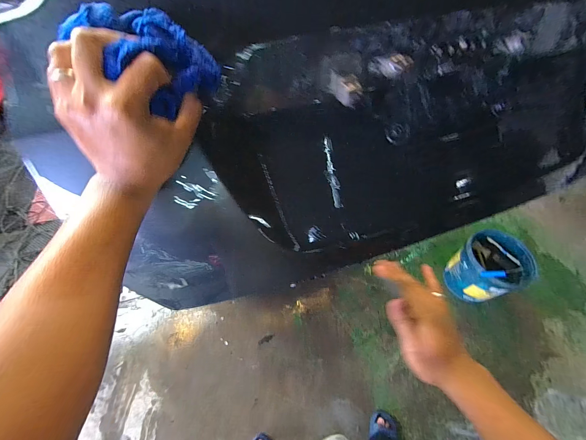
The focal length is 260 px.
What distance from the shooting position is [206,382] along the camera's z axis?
127.4 centimetres

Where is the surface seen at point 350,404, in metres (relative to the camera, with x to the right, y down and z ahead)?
(0.272, 0.869, 1.231)

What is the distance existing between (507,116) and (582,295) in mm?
1878

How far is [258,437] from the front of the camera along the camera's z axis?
3.696ft

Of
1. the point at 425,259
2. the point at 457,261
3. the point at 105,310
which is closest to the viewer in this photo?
the point at 105,310

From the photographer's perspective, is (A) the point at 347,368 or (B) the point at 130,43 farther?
(A) the point at 347,368

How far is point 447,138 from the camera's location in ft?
1.45

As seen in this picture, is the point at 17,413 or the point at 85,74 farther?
the point at 85,74

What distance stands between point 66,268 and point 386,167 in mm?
424

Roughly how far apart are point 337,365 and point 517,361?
0.93 m

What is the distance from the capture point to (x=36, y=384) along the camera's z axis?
0.617 ft

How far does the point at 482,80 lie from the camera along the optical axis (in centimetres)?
43.0

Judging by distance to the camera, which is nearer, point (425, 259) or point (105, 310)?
point (105, 310)

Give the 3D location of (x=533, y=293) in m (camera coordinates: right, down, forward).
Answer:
(1.437, 0.439, 1.561)

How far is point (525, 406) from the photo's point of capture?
4.204 feet

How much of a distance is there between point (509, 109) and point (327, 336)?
1263 mm

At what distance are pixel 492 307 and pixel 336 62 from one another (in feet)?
5.66

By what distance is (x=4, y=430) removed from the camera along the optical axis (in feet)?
0.57

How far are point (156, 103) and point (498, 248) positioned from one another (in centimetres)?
173.6

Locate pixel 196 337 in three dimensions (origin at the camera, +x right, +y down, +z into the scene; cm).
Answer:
(-50.9, 61.9, 137.4)

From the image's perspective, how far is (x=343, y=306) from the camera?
4.811 feet

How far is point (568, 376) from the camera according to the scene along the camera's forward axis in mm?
1328

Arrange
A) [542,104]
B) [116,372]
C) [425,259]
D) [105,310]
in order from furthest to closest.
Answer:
[425,259] > [116,372] > [542,104] > [105,310]
